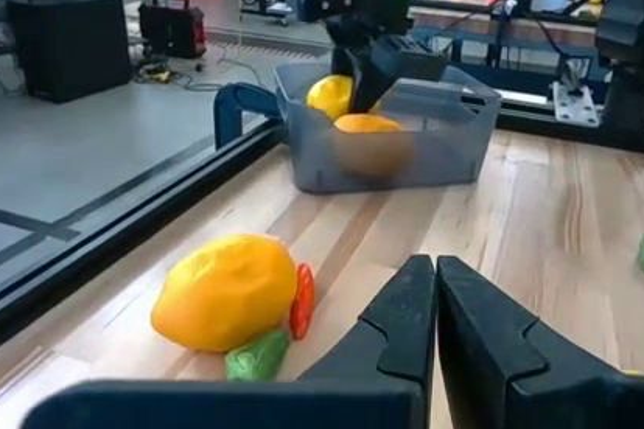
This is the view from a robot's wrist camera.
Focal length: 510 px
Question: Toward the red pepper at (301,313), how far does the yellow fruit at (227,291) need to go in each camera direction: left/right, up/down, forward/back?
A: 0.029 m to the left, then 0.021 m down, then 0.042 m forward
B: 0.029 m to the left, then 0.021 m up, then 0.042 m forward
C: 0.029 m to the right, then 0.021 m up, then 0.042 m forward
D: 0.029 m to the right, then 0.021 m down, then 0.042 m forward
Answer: D: 0.029 m to the right, then 0.021 m down, then 0.042 m forward

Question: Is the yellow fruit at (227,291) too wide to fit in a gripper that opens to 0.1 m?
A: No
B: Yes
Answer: A: No

